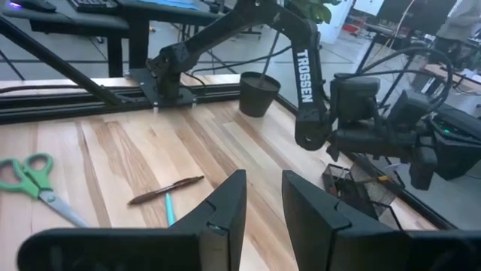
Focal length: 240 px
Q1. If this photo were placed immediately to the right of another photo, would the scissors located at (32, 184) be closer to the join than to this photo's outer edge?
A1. yes

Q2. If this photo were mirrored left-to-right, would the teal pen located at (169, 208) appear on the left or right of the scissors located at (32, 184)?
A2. left

